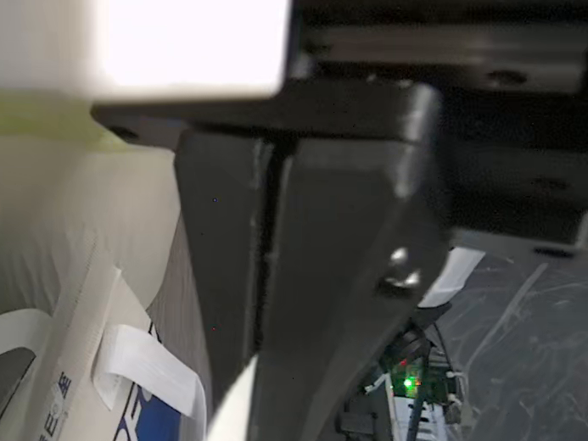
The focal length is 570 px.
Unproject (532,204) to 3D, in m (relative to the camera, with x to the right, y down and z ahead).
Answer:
(0.048, -0.002, 0.142)

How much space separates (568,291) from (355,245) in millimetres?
641

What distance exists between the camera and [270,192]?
11.5 centimetres

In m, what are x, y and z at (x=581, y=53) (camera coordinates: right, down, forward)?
(0.041, -0.022, 0.106)

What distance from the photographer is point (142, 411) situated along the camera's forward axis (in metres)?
0.30

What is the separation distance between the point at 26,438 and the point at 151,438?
10.1cm

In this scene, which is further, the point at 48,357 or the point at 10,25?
the point at 48,357

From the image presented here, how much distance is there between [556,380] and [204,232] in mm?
575

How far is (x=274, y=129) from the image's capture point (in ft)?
0.36

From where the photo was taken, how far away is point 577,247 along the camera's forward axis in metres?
0.14

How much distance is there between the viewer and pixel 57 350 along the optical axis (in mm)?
250

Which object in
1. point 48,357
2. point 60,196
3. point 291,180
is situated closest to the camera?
point 291,180

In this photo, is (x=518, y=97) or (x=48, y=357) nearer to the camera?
(x=518, y=97)

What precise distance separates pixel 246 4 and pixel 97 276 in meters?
0.26

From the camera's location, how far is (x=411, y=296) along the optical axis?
0.477ft

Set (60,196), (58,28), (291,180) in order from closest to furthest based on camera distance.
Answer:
(58,28) < (291,180) < (60,196)

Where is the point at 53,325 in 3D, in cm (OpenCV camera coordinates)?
(-11.5, 4.6, 25.4)

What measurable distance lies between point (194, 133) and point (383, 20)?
0.04m

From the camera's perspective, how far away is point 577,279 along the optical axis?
2.301 ft

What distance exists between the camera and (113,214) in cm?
37.2

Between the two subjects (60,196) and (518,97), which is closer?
(518,97)

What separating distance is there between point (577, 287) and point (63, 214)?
55.3 centimetres

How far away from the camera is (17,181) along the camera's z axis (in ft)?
1.06
